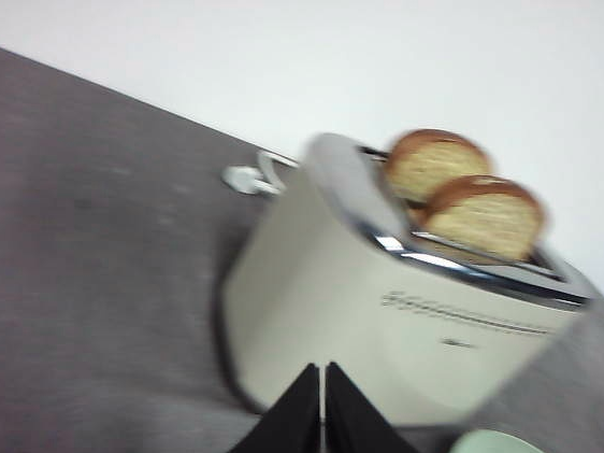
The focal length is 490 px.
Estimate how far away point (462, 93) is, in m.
0.79
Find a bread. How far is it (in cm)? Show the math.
Pixel: (490, 214)
Edges: (472, 247), (493, 177)
Apparent span = √((493 − 472)² + (247 − 177)²) = 73 px
Actual span ≈ 5.0 cm
Depth = focal length × actual span / apparent span = 490 × 5.0 / 73 = 33.6 cm
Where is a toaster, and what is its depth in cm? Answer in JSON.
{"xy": [430, 320], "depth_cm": 32.1}
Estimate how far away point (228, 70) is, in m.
0.69
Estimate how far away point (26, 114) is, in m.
0.52
